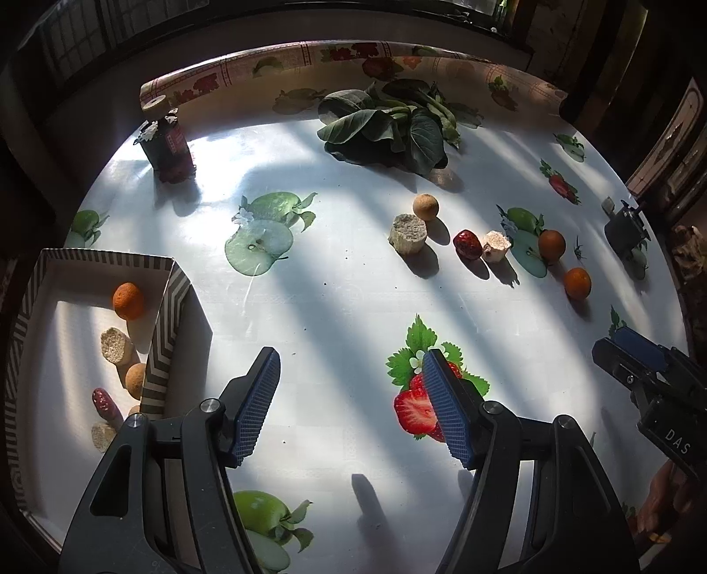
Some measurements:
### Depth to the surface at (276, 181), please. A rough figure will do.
0.25 metres

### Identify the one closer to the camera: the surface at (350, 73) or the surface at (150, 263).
the surface at (150, 263)

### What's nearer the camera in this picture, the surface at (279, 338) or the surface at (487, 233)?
the surface at (279, 338)

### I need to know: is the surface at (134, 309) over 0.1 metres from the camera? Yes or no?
yes

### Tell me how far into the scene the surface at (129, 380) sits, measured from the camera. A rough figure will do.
0.14 metres

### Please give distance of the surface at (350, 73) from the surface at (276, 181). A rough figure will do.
0.29 metres

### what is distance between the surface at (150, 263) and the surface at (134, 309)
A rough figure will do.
0.04 metres

